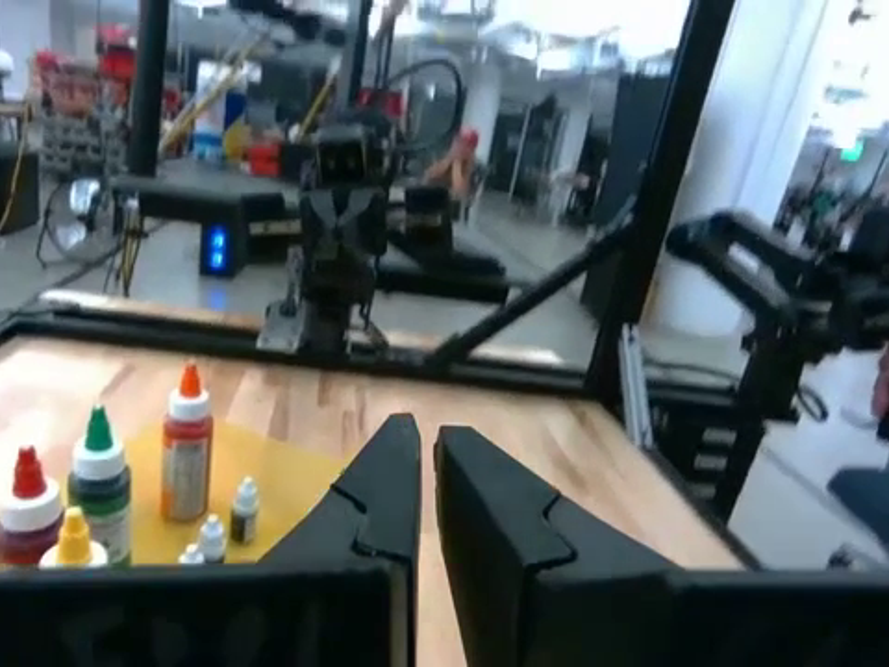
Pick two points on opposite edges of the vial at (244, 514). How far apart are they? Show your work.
Physical span ≈ 4.9 cm
Edges: (241, 543), (248, 477)
Span in the image = √((248 - 241)² + (543 - 477)²) = 66 px
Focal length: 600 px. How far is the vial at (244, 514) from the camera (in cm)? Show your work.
Distance = focal length · physical span / span in the image = 600 · 4.9 / 66 = 44.5 cm
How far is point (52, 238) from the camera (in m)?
3.721
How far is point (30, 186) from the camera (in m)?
3.693
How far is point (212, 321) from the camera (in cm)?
81.5
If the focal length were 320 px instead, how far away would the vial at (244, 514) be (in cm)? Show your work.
Distance = focal length · physical span / span in the image = 320 · 4.9 / 66 = 23.8 cm
